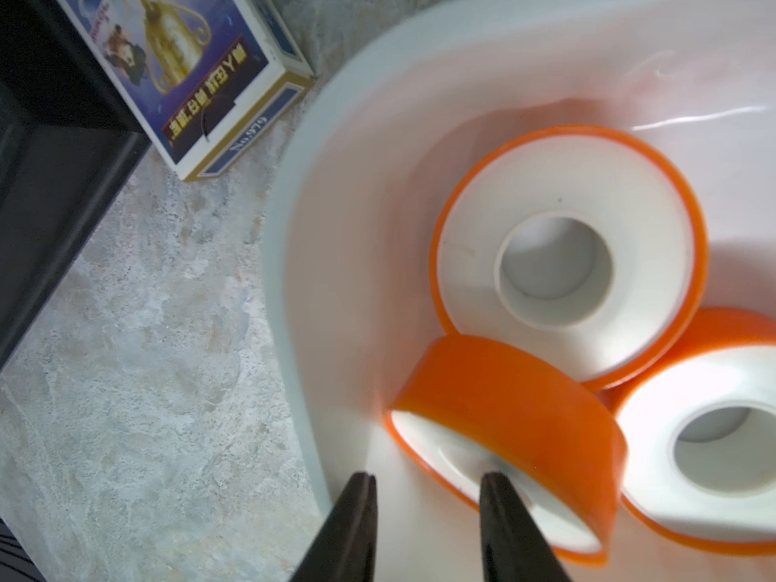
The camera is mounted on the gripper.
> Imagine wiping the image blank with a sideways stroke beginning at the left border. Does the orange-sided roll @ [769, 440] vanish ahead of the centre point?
no
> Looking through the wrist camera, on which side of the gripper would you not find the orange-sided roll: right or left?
left
